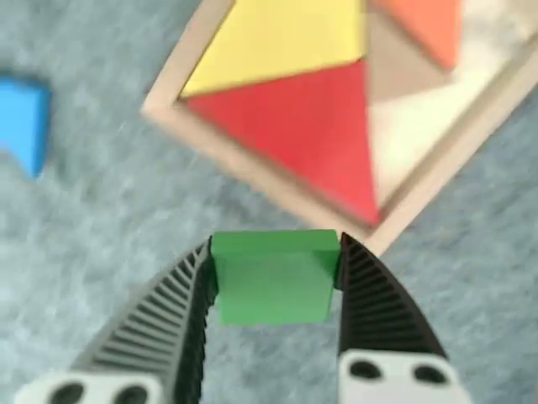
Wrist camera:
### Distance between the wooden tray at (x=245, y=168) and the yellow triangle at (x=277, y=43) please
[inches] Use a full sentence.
The wooden tray at (x=245, y=168) and the yellow triangle at (x=277, y=43) sit about 2.0 in from each other.

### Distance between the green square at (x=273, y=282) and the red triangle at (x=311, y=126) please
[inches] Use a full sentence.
The green square at (x=273, y=282) and the red triangle at (x=311, y=126) sit about 2.6 in from each other.

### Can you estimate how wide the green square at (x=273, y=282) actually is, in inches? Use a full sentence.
The width of the green square at (x=273, y=282) is 1.5 in.

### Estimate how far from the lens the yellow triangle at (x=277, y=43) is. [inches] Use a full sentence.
The yellow triangle at (x=277, y=43) is at a depth of 5.6 in.

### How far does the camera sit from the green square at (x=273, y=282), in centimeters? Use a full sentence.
The distance between the lens and the green square at (x=273, y=282) is 12.3 cm.

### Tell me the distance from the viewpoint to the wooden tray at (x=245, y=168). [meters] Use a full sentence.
The wooden tray at (x=245, y=168) lies at roughly 0.159 m from the camera.

